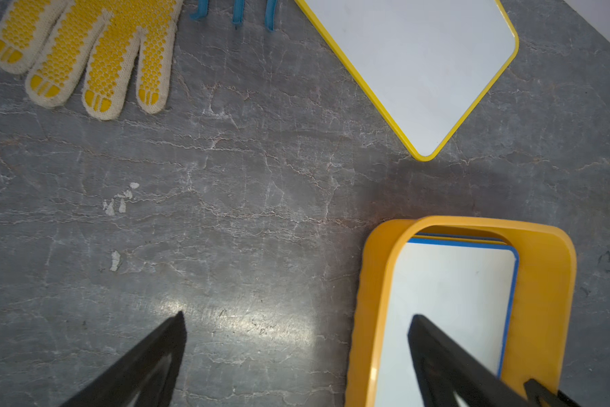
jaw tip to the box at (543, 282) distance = 32.4 centimeters.
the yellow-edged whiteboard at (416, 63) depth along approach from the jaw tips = 24.8 centimeters.
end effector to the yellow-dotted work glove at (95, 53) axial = 16.1 centimeters.
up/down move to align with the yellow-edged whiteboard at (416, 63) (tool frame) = Up by 10.1 centimeters.
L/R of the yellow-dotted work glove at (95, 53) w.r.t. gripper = Left.
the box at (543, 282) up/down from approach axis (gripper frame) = Down by 10.2 centimeters.
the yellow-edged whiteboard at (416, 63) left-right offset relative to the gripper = Right by 15.1 centimeters.
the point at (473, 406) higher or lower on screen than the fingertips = Lower.
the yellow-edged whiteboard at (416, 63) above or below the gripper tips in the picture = Above.
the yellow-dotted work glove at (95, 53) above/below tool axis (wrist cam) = Up by 10.5 centimeters.
